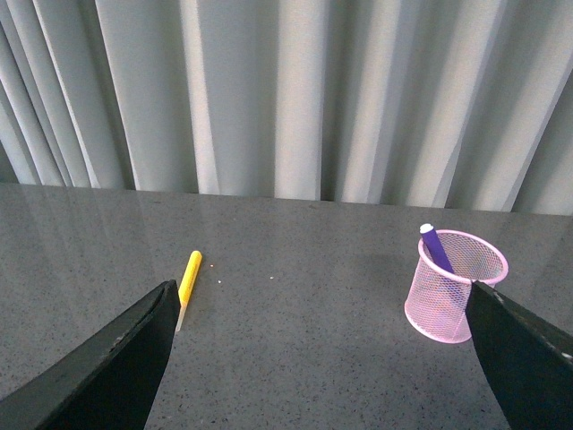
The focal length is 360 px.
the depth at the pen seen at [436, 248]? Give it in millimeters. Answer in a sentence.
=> The range from the camera to the pen seen at [436, 248] is 385 mm.
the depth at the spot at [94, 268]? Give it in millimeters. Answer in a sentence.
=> The range from the camera to the spot at [94, 268] is 488 mm.
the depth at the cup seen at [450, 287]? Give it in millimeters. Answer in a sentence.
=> The range from the camera to the cup seen at [450, 287] is 357 mm.
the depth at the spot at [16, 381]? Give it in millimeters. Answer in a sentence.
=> The range from the camera to the spot at [16, 381] is 342 mm.
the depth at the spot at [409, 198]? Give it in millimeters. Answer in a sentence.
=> The range from the camera to the spot at [409, 198] is 685 mm.
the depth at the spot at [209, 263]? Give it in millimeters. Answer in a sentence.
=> The range from the camera to the spot at [209, 263] is 501 mm.
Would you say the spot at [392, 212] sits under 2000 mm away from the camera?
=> yes
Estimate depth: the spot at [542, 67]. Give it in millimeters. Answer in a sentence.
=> From the lens, the spot at [542, 67] is about 530 mm away.
